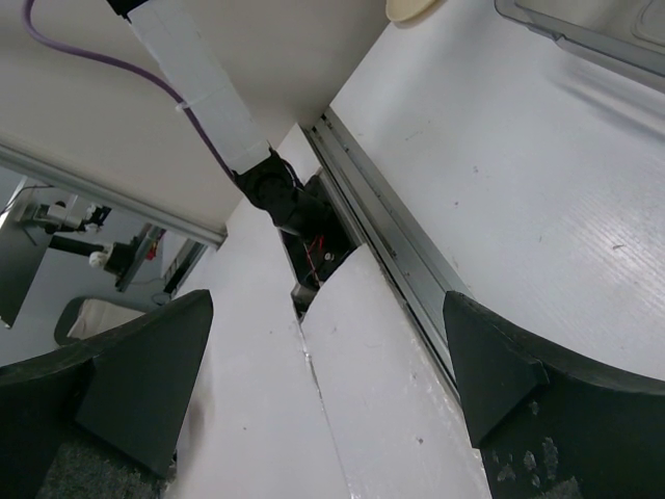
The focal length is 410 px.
Point x=74, y=163 has a depth from the camera of 71.2 centimeters.
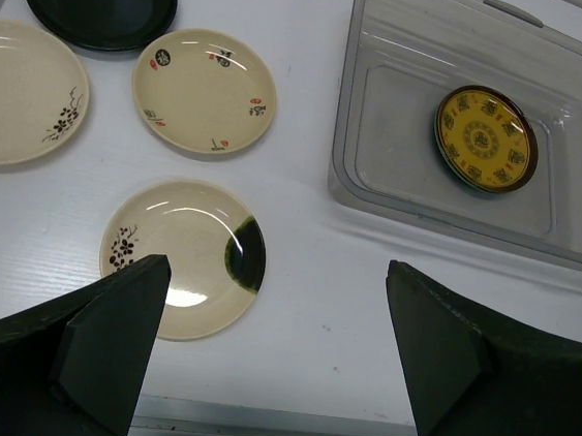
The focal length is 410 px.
Point x=144, y=29 has a depth from the camera of 43.8 centimeters.
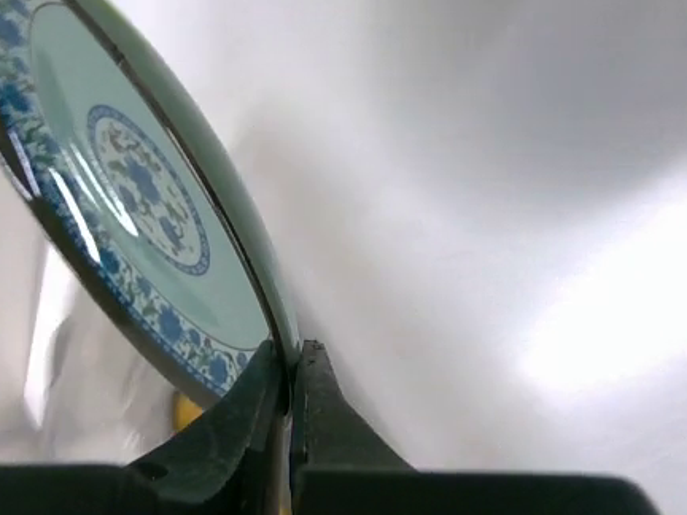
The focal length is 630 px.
Point x=387, y=313 has a depth from the camera of 34.4 centimeters.
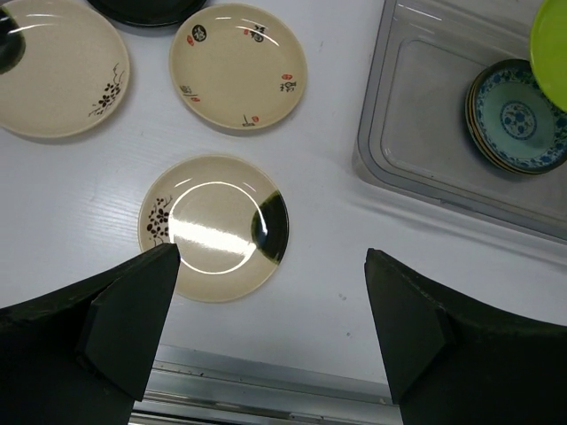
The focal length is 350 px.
Point x=52, y=408 has a depth from the camera of 7.4 centimeters.
